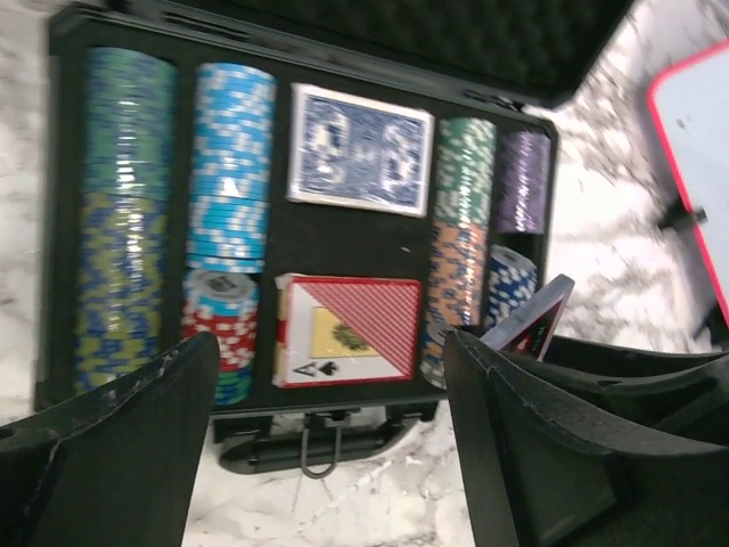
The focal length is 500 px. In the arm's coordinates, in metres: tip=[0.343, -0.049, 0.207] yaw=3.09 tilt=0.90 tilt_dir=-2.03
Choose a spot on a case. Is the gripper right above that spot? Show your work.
Case: pixel (468, 59)
Where the gripper would land: (233, 298)
Error right in the image ≈ 0.161 m
Error up in the image ≈ 0.153 m
Image right, in the arm's axes = (cos(yaw), sin(yaw)) = (cos(3.09), sin(3.09)) = (-0.999, 0.052)
Image up, in the arm's axes = (-sin(yaw), cos(yaw)) = (-0.052, -0.999)
Move = error right × image right + error up × image up = 0.161 × (-0.999, 0.052) + 0.153 × (-0.052, -0.999) = (-0.169, -0.144) m
New position = tip + move = (0.343, -0.049) + (-0.169, -0.144) = (0.174, -0.193) m
Distance to move = √((-0.169)² + (-0.144)²) = 0.222 m
Lined up (within 0.02 m)? 0.222 ≥ 0.02, so no
